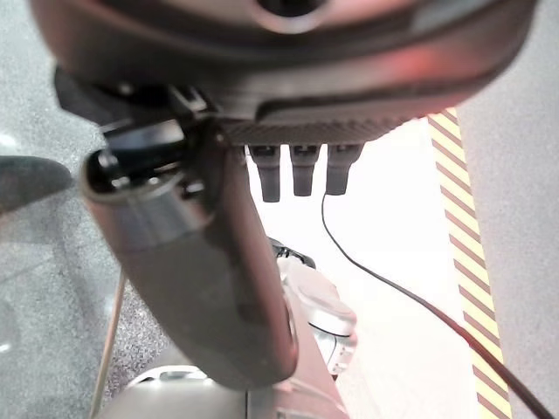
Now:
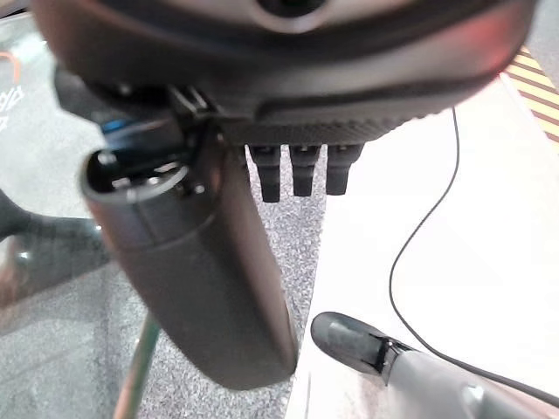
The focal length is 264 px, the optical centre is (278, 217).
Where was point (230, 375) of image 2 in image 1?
on the gripper
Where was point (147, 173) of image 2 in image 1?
on the gripper
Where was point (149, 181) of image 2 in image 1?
on the gripper
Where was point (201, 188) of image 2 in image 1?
on the gripper
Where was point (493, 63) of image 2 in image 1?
on the gripper
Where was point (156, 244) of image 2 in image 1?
on the gripper
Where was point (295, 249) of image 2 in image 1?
hidden
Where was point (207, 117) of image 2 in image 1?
on the gripper
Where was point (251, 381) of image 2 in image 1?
on the gripper
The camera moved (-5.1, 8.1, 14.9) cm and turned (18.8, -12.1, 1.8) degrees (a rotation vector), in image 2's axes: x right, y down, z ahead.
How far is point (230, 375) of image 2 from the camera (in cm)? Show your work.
Same point in image 1: it moves with the camera, so can't triangulate
Estimated depth ≈ 8.8 cm
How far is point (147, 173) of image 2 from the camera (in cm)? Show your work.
Same point in image 1: it moves with the camera, so can't triangulate
Estimated depth ≈ 5.2 cm
